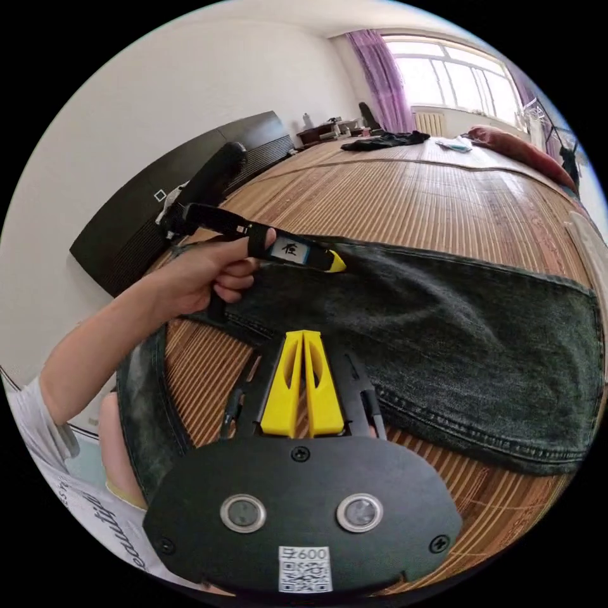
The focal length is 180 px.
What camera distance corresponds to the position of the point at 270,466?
1.56 inches

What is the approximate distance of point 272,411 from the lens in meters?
0.064

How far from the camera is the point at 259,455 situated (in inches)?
1.67

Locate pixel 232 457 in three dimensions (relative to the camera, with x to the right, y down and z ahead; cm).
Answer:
(-2.2, 4.5, 4.1)

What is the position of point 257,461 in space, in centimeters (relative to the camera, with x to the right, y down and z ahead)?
(-1.4, 4.5, 4.1)

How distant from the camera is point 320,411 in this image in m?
0.064

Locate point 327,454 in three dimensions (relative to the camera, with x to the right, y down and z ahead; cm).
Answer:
(0.7, 4.3, 4.3)

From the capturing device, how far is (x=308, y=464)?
40mm

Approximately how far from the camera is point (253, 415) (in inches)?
2.39

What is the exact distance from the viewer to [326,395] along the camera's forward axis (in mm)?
71

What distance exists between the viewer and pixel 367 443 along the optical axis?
4.6cm

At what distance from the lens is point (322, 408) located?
6.5 cm
